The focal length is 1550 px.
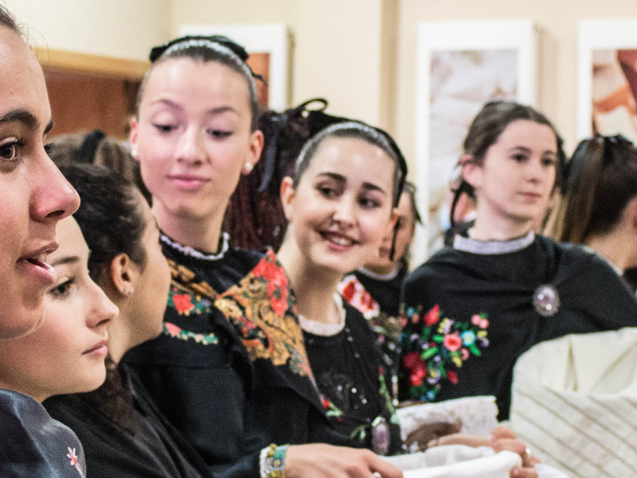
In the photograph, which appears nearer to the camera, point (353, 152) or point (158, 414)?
point (158, 414)

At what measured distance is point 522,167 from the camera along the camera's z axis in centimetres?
303

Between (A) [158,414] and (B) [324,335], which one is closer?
(A) [158,414]

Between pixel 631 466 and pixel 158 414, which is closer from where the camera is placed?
pixel 158 414

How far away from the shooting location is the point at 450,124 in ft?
23.4

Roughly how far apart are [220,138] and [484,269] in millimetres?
945

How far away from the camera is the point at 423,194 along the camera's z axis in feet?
23.8

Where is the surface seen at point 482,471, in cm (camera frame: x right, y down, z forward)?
(21, 30, 200)

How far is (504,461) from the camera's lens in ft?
6.68

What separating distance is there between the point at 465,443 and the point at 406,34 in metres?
5.16

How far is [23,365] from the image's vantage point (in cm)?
138

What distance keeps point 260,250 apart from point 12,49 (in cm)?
183

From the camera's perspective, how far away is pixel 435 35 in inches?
282

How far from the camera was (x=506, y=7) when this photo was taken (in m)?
7.17

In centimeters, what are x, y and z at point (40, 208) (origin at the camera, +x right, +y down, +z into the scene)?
(-17, -2, 98)

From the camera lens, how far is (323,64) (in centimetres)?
730

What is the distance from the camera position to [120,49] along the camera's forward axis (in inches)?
295

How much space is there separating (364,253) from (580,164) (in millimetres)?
1046

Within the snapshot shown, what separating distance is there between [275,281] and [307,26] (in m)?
5.24

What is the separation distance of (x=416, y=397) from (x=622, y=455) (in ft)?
1.61

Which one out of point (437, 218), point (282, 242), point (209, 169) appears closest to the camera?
point (209, 169)

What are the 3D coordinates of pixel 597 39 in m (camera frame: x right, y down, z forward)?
(1.24, -0.89, 6.90)

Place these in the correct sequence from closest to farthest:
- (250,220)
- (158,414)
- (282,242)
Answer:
(158,414) → (282,242) → (250,220)
